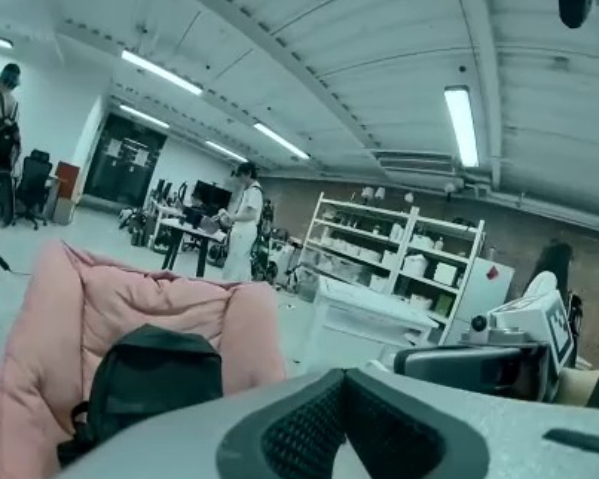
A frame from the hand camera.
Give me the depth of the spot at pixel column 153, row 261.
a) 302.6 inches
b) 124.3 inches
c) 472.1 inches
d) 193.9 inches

b

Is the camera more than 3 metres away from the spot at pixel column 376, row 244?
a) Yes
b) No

a

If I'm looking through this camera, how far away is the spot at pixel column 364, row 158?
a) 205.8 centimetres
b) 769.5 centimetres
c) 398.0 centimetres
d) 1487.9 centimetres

c

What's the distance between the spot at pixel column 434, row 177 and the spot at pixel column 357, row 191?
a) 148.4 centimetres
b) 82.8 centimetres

a

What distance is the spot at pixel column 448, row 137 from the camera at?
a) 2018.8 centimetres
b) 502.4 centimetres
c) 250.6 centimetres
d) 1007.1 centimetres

c

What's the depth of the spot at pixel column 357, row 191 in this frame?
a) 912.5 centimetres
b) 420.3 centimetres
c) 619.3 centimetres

b

